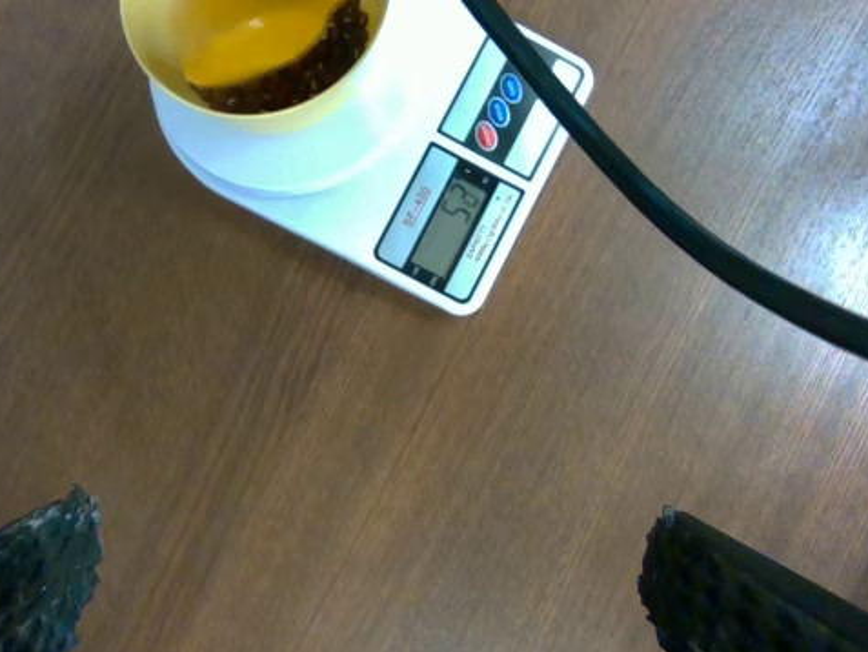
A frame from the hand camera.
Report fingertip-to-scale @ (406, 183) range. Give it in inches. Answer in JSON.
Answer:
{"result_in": 9.4}
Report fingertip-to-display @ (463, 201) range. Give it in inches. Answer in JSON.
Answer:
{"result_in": 9.4}
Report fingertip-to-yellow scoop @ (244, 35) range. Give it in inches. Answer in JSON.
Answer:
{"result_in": 9.3}
